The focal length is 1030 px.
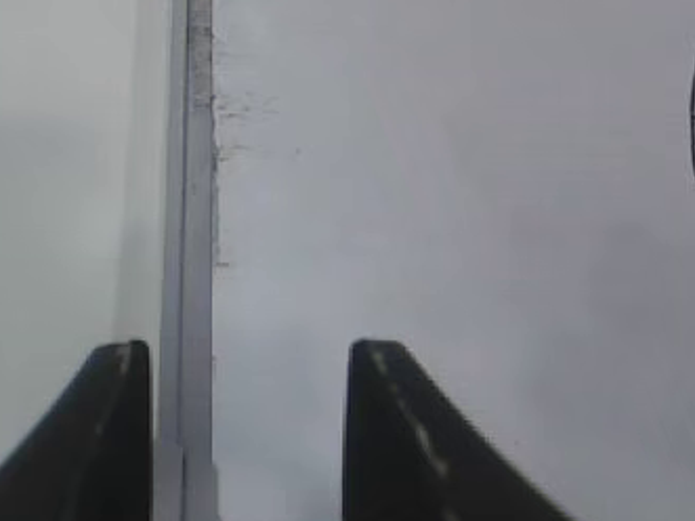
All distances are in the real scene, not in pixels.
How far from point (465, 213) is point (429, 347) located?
6.0 centimetres

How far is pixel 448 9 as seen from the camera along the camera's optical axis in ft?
1.504

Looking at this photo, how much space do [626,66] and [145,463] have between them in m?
0.381

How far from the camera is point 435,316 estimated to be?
37.4cm

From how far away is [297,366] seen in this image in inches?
14.03

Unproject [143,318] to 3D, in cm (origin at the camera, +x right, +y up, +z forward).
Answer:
(-7.1, -2.0, 36.0)

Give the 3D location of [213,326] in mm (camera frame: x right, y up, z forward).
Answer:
(-46, -23, 359)

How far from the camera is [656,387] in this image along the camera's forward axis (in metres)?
0.372

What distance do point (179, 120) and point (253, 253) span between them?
69 millimetres

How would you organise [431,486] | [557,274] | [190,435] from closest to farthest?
[431,486], [190,435], [557,274]

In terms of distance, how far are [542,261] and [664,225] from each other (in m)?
0.052

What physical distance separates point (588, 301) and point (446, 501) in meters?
0.309

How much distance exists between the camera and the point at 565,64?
1.473 ft

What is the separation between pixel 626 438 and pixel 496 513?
0.288 meters

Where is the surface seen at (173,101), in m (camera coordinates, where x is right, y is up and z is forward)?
(-0.071, 0.064, 0.412)

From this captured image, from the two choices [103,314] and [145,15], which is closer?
[103,314]

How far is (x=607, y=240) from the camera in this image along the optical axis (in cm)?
40.2

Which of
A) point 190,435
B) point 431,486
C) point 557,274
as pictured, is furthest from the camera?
point 557,274

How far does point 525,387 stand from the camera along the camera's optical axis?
1.196 ft

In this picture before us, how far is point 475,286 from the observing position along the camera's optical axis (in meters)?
0.382

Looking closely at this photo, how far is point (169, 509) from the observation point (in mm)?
324

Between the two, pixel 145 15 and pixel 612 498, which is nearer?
pixel 612 498
